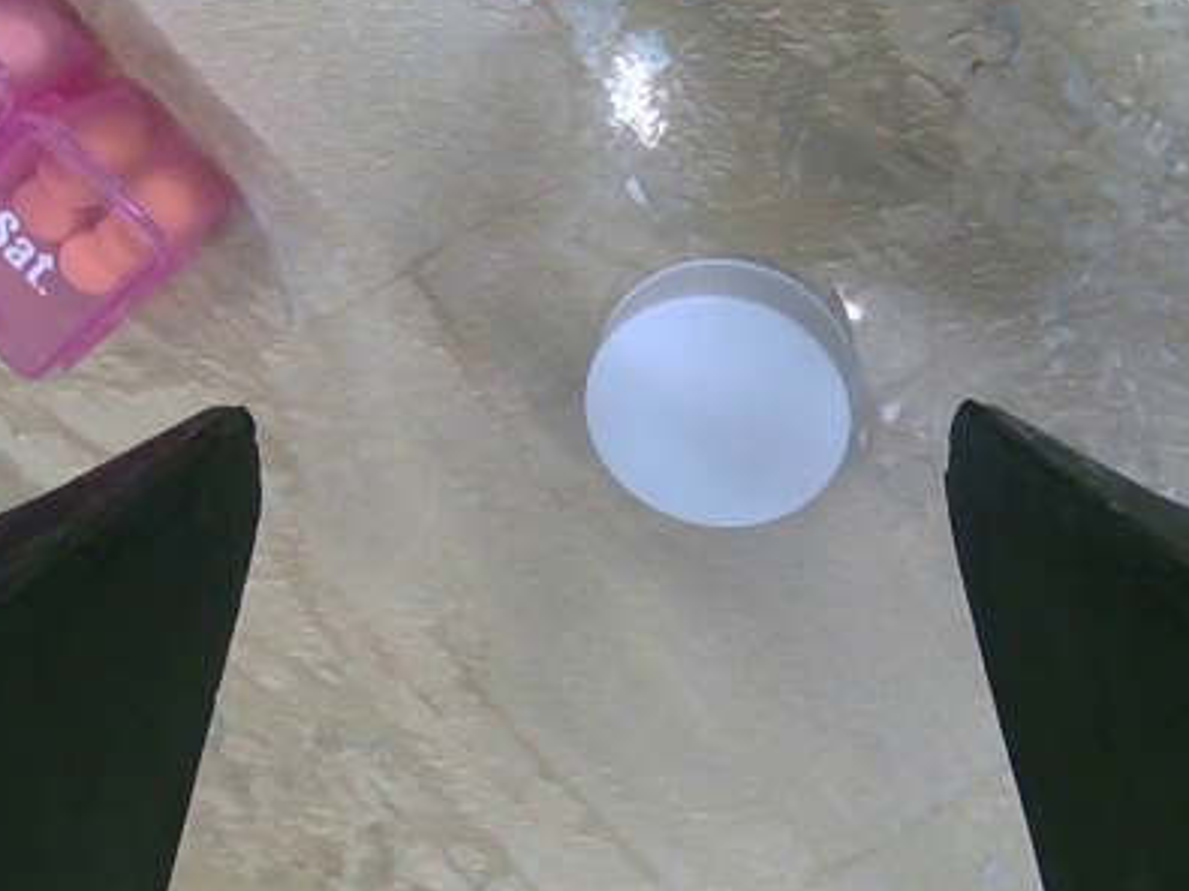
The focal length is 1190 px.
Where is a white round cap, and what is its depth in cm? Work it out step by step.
Position in the image: (723, 398)
Opposite edges: (588, 392), (856, 392)
Span in the image = 856 - 588 = 268 px
Actual span ≈ 3.8 cm
Depth = focal length · actual span / span in the image = 1190 · 3.8 / 268 = 16.9 cm
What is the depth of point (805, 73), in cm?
15.9
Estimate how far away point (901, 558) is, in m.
0.189
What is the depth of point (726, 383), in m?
0.168
